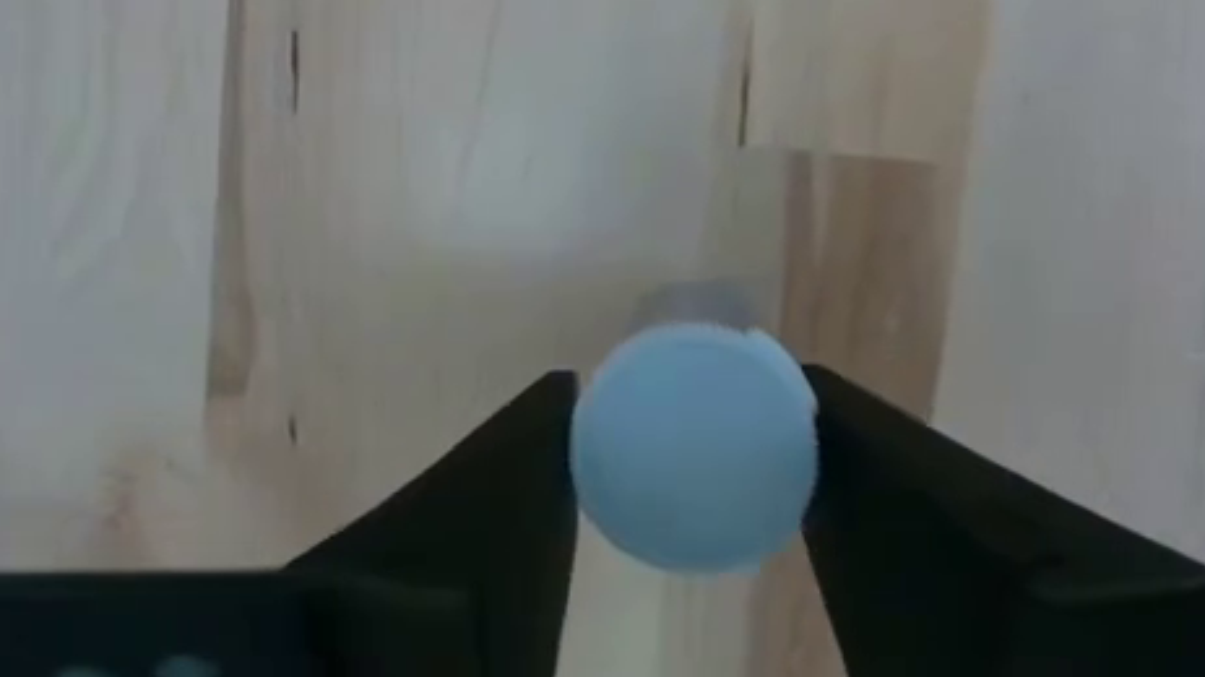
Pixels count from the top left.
<question>How far is the pale round cap from me, looking through this camera, in cm? A rough figure will do.</question>
<answer>Roughly 9 centimetres</answer>
